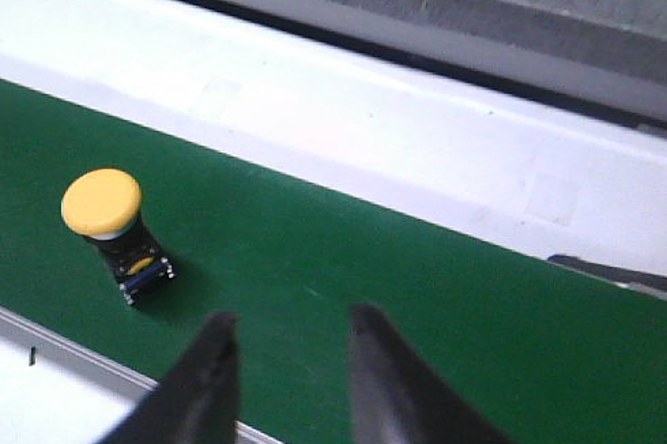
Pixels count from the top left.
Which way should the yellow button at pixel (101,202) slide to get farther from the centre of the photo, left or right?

left

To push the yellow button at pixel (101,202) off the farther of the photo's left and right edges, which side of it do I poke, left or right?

left

